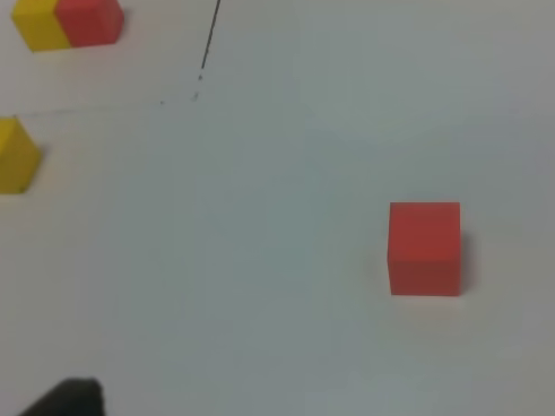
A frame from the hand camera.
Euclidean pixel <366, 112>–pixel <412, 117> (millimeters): 33
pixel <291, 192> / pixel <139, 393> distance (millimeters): 164
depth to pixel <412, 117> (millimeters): 495
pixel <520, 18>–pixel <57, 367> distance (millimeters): 424
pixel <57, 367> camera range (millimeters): 408
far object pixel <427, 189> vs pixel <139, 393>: pixel <427, 189>
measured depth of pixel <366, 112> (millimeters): 505
